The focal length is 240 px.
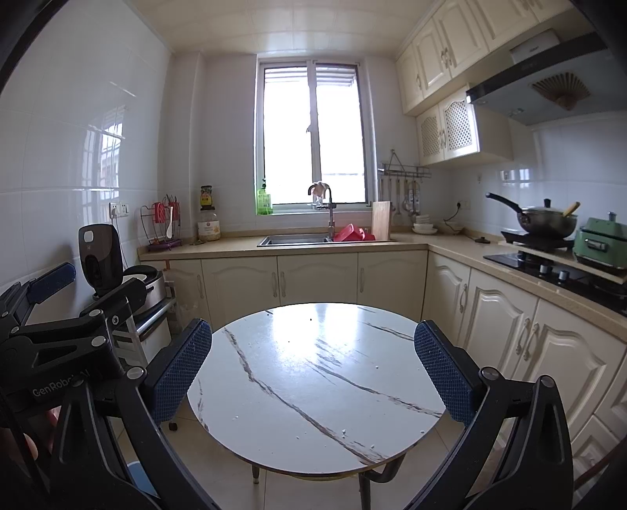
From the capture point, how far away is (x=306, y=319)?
2.110ft

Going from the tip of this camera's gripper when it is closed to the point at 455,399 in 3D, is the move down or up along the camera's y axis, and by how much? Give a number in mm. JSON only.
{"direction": "down", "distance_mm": 22}

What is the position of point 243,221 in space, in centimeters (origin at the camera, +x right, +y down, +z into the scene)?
(-48.5, -23.0, 169.2)

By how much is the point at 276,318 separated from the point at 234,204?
4.036 ft

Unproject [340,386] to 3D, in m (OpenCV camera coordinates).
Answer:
(0.052, 0.236, 0.382)

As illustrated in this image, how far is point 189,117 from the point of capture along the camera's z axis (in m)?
1.38

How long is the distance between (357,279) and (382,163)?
94.7 cm

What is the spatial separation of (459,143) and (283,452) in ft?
5.15

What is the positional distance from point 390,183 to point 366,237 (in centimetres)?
57.6

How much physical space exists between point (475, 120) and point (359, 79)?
1108mm

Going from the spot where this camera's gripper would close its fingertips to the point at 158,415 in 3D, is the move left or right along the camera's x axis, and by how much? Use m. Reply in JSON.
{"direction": "left", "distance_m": 0.064}

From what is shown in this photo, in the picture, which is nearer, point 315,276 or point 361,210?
point 315,276

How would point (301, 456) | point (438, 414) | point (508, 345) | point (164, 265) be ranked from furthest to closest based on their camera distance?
point (164, 265) → point (508, 345) → point (438, 414) → point (301, 456)

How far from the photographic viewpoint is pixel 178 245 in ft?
4.66

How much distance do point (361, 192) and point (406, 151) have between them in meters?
0.49

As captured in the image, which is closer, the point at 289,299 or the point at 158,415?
the point at 158,415

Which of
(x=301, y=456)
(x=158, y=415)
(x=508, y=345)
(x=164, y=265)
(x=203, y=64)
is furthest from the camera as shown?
(x=203, y=64)

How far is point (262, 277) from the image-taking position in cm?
123.7

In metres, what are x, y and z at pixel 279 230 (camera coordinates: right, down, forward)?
(-0.223, -0.158, 1.716)

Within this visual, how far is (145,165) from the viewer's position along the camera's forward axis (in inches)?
48.54

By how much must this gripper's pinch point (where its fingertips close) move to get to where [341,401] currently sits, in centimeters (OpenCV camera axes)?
(5.0, 20.7, 21.4)

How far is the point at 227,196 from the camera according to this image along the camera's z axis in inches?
65.05

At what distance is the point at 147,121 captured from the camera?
3.797 feet

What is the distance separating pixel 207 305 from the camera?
4.084 ft

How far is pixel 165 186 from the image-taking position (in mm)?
1450

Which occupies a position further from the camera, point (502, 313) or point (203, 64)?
point (203, 64)

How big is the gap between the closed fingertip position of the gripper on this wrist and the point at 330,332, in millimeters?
474
